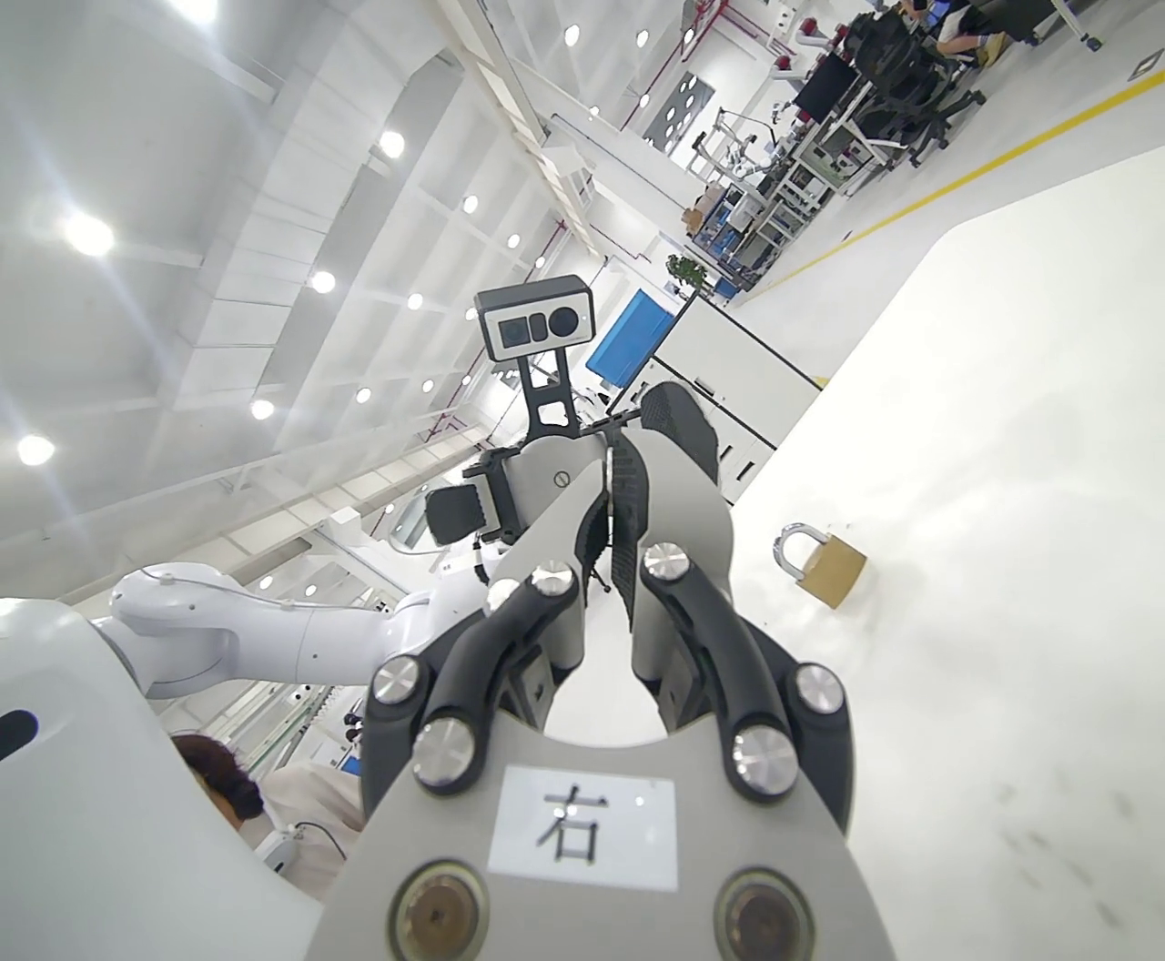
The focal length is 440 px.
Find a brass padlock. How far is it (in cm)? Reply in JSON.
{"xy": [825, 566], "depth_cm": 29.9}
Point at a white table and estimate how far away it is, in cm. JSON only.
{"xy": [999, 411], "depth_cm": 26.1}
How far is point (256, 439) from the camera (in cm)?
383.7
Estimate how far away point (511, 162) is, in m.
4.519
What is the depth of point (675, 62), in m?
5.098
